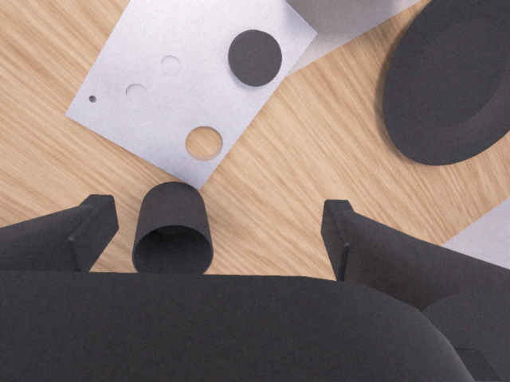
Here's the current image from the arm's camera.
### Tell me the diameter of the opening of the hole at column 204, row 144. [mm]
41 mm

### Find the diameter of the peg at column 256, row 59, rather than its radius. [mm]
50 mm

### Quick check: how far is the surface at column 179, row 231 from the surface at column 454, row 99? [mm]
383 mm

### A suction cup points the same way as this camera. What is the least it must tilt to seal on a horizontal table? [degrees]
31°

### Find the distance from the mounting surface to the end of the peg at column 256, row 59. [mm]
19 mm

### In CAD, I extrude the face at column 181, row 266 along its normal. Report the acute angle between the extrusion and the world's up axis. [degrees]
90°

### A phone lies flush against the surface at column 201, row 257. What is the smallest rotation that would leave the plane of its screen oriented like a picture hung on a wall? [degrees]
0°

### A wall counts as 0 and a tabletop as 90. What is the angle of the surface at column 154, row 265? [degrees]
0°

